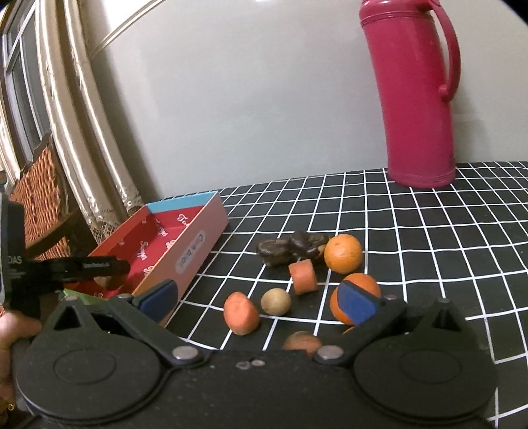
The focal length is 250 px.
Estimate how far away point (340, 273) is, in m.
0.229
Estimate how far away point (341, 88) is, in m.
0.399
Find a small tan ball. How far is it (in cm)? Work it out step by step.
Location: (276, 301)
Edge pixels: (260, 299), (291, 305)
Span in pixels = sqrt((291 - 260)**2 + (305 - 299)**2) = 32 px
True span ~ 2.8 cm
Distance = focal length * true span / span in pixels = 250 * 2.8 / 32 = 21.9 cm
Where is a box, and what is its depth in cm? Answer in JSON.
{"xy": [198, 244], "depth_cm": 31.0}
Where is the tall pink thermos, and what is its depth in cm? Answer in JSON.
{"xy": [416, 99], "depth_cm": 26.3}
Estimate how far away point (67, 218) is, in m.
0.628
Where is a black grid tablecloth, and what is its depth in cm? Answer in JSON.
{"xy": [428, 231], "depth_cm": 24.1}
